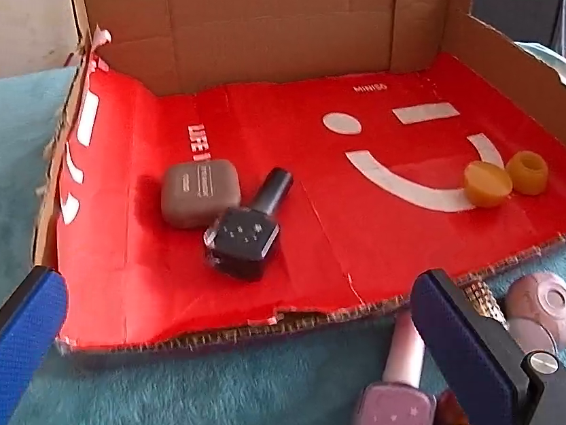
Input: If the image is covered over from the bottom upward, is the orange cup hidden before the pink nail polish?
Output: no
Input: Would a line sliding down from the top of the photo reach the pink nail polish before the orange lid?
Output: no
Input: Would denying that the pink nail polish is to the right of the orange cup be a mistake?
Output: no
Input: Suppose a radar at the camera lens pinged once. Would the echo off the pink nail polish arrive before the echo off the black nail polish bottle @ (248, 232)?
Output: yes
Input: If the rule is 'grab the pink nail polish unless it is farther from the camera than the black nail polish bottle @ (248, 232)', should the pink nail polish be grabbed?
Output: yes
Input: To push the pink nail polish away from the orange lid, which side of the pink nail polish does my hand go on, left or right, from the camera's view?
Output: right
